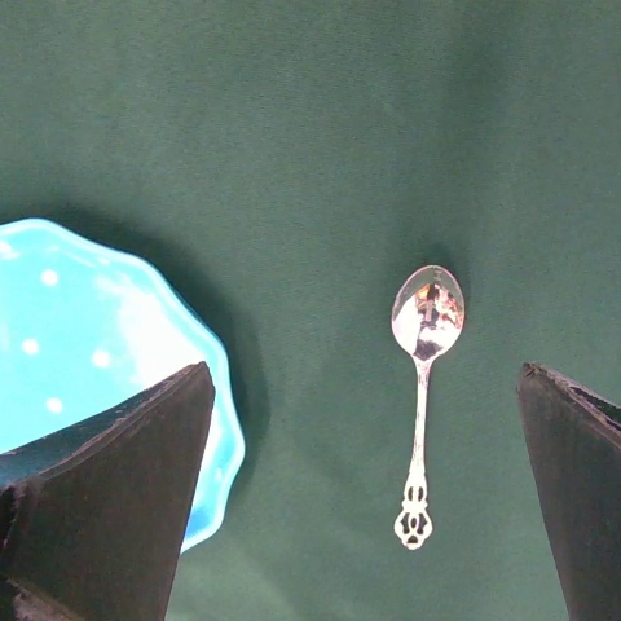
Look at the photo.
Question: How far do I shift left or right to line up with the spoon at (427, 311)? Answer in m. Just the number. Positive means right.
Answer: 0.028

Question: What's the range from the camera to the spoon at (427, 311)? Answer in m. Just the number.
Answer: 0.253

